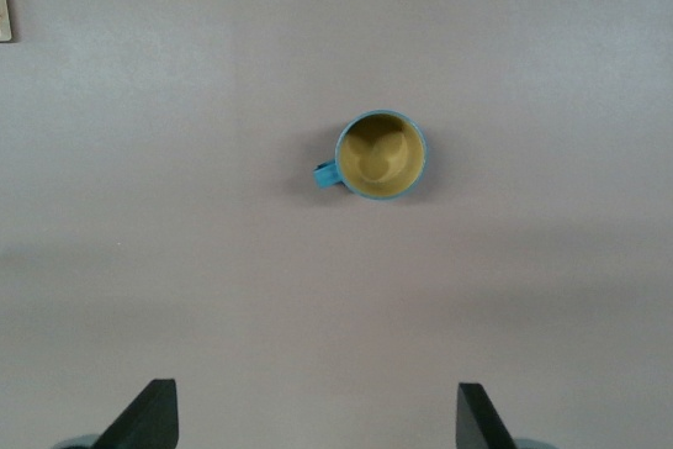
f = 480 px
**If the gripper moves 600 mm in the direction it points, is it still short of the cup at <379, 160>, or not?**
no

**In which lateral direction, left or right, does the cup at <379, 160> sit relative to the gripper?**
right

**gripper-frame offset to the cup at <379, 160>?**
right by 43 mm, up by 81 mm, forward by 377 mm

